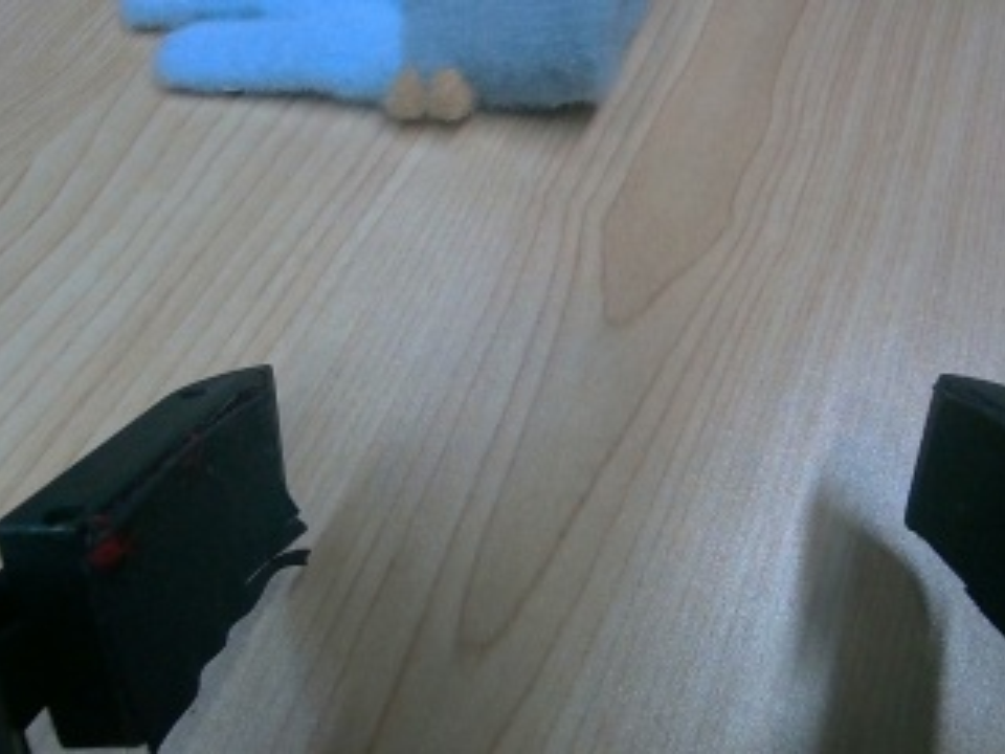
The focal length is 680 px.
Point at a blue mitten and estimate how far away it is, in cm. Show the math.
Location: (438, 58)
Opposite edges: (158, 59), (620, 59)
Size in pixels = 620 - 158 = 462 px
Real size ≈ 10.4 cm
Depth = focal length * real size / size in pixels = 680 * 10.4 / 462 = 15.3 cm
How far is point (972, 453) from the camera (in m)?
0.077
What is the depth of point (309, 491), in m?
0.107
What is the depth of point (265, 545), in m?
0.085
